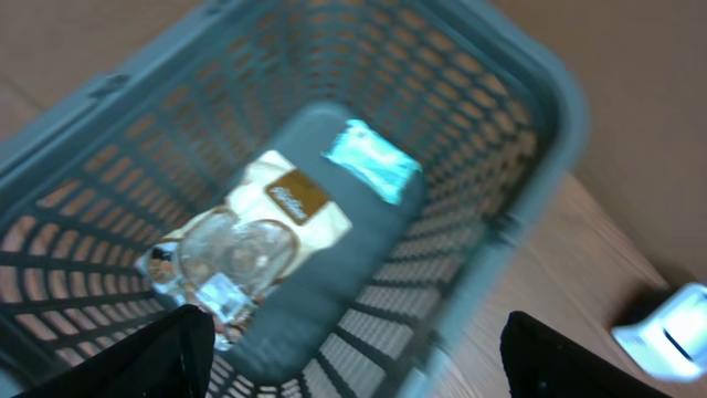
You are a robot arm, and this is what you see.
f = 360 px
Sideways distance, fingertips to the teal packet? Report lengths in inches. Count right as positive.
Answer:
0.6
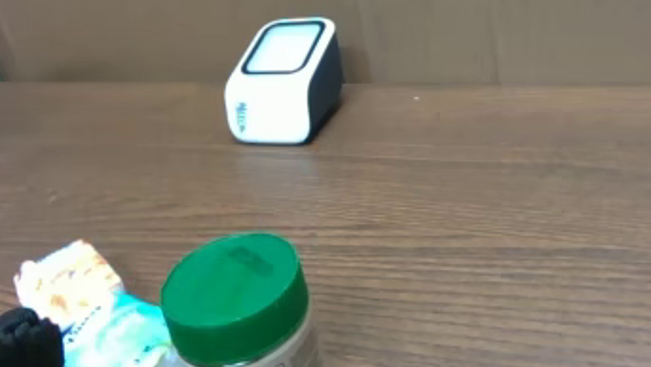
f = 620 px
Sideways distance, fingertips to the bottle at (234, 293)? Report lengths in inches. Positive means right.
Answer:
-2.5
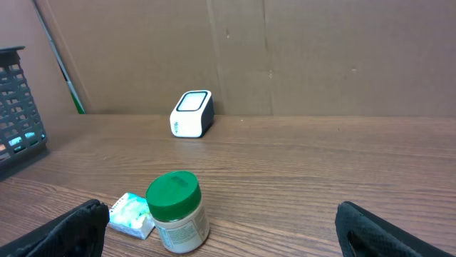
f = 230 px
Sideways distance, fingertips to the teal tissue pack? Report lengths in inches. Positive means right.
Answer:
-5.3
